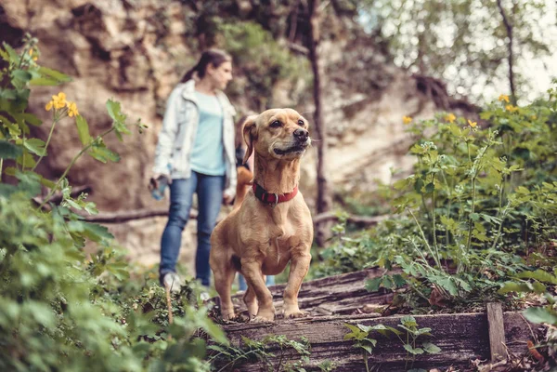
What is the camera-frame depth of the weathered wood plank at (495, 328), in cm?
241.6
